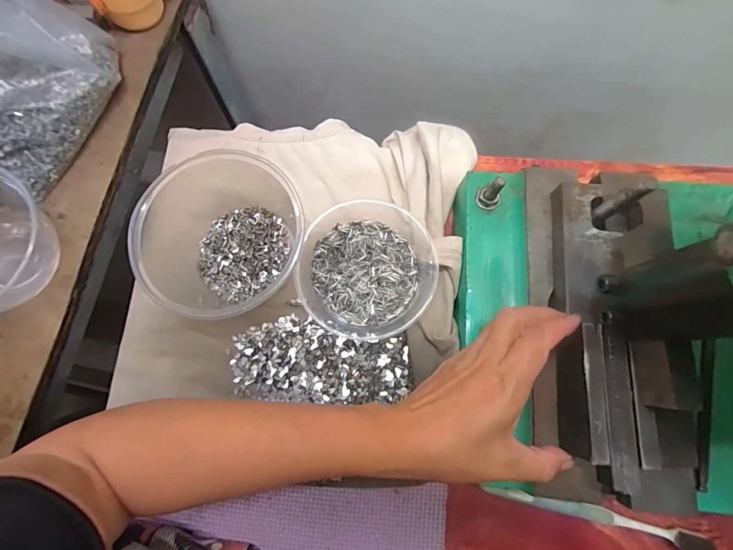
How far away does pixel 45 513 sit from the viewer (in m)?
0.184

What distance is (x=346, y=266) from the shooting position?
33.9cm

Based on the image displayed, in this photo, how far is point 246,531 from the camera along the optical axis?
0.318 meters

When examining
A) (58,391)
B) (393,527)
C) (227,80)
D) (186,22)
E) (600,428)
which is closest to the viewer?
(600,428)

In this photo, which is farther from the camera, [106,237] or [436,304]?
[106,237]

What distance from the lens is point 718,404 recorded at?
29.5cm

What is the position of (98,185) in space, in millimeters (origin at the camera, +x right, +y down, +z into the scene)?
(-263, -88, 354)

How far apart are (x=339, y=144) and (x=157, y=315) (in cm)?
25.8

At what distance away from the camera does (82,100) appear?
34.3 cm

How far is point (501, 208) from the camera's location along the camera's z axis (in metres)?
0.334

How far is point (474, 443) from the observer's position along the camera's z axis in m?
0.226

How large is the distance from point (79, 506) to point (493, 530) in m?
0.307

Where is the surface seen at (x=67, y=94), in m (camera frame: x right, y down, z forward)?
(-0.279, -0.168, 0.332)

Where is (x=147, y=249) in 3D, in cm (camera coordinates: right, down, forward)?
(-20.7, -2.4, 34.4)

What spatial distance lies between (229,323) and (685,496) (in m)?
0.374

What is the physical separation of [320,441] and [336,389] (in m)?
0.091

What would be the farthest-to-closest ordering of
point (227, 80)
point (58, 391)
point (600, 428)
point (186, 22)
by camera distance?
point (227, 80)
point (186, 22)
point (58, 391)
point (600, 428)

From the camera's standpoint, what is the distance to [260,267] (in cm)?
36.7

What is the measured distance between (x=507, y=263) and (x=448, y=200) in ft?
0.303

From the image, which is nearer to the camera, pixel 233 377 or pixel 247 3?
pixel 233 377

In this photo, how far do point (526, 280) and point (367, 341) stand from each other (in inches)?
5.72

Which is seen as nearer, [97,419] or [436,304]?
[97,419]

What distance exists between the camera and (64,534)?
0.605 ft
